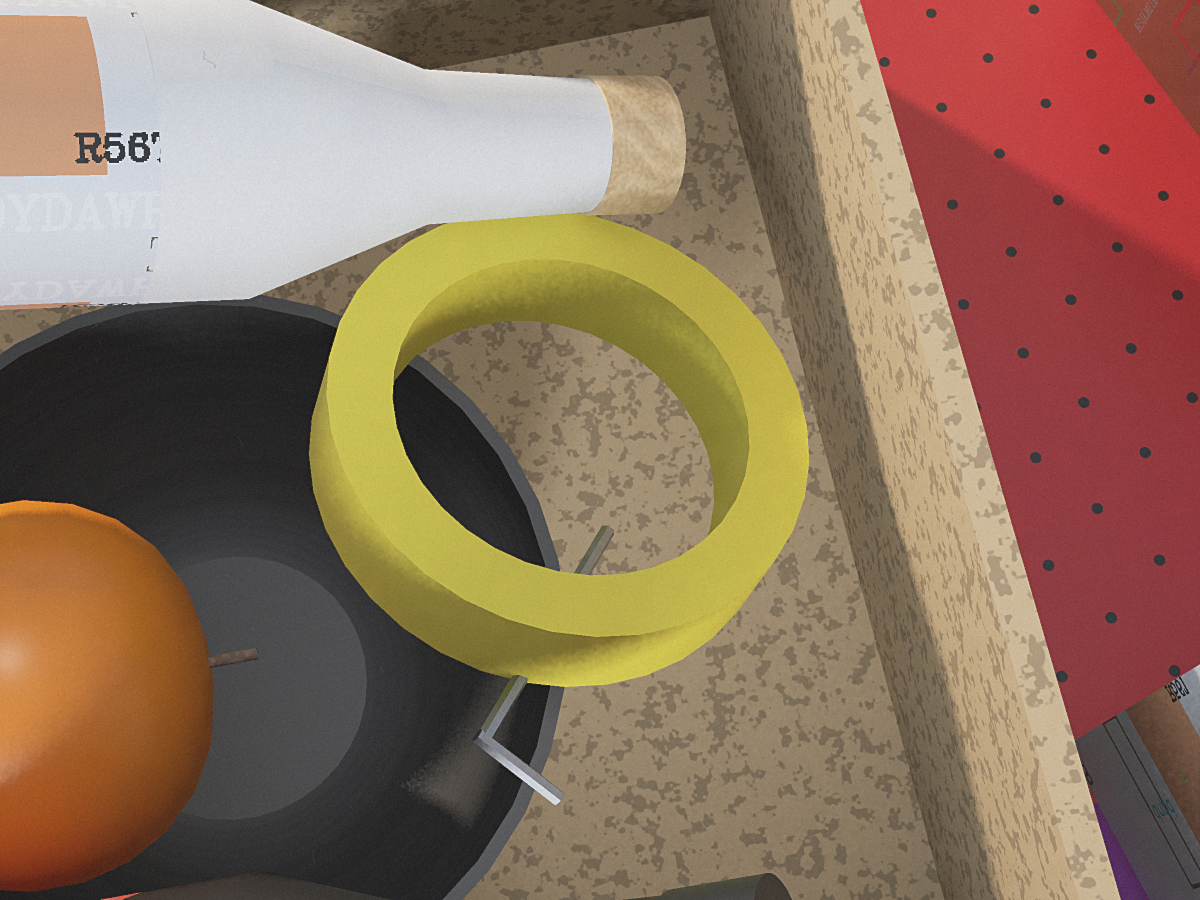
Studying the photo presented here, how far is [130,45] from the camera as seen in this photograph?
0.372 m

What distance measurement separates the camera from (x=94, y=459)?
18.59 inches

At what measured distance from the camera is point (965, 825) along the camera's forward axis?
0.431 meters

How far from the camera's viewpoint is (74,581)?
1.293 ft

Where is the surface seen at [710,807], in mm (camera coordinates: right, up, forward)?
(26, -84, 474)

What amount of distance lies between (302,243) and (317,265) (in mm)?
12

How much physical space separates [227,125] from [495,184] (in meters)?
0.063

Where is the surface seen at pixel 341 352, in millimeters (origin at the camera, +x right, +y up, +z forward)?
(-52, 20, 410)

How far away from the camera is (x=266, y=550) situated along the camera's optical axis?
0.485 meters

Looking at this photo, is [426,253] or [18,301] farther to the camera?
[426,253]

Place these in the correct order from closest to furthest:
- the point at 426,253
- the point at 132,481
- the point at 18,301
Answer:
the point at 18,301 < the point at 426,253 < the point at 132,481

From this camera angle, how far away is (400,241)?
0.513 m

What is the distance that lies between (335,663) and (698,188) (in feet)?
0.498

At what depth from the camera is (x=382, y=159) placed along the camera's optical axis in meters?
0.397

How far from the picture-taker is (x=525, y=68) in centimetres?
52.7

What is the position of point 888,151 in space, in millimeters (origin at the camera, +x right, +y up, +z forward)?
(56, 58, 394)

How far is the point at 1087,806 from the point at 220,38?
0.696 feet

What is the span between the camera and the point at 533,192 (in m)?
0.422

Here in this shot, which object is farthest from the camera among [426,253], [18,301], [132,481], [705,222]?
[705,222]

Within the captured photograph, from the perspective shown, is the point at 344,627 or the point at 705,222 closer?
the point at 344,627

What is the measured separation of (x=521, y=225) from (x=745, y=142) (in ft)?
0.331

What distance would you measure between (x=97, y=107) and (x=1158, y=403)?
275 mm

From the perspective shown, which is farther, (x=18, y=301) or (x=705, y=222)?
(x=705, y=222)
